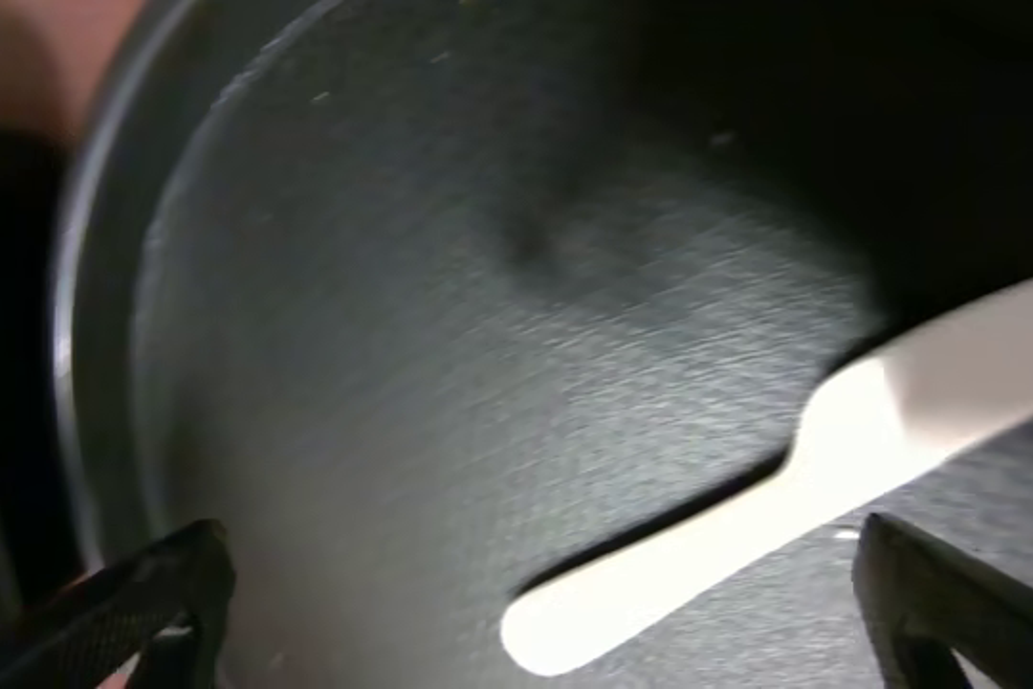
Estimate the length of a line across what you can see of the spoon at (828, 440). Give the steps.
Real span ~ 2.4 cm
Opposite edges: (807, 400), (863, 505)
Span in pixels = sqrt((863 - 807)**2 + (505 - 400)**2) = 119 px
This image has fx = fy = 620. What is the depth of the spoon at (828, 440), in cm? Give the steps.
Distance from the camera = focal length * real span / span in pixels = 620 * 2.4 / 119 = 12.5 cm
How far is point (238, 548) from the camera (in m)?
0.221
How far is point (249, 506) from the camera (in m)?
0.211
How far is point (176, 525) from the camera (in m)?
0.220
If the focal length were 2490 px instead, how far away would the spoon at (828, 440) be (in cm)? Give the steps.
Distance from the camera = focal length * real span / span in pixels = 2490 * 2.4 / 119 = 50.2 cm
